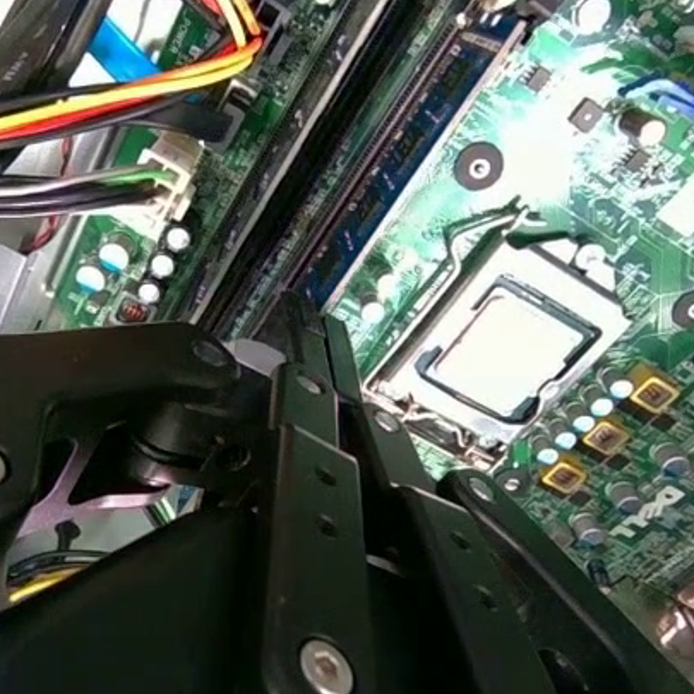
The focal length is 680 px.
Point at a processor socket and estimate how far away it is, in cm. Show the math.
Pixel: (511, 336)
Opposite edges: (427, 417), (571, 267)
Apparent span = sqrt((571 - 427)^2 + (417 - 267)^2) = 208 px
True span: about 5.8 cm
Depth = focal length * true span / apparent span = 680 * 5.8 / 208 = 19.0 cm
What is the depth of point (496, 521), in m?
0.117
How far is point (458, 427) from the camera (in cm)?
20.7
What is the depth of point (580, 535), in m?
0.225
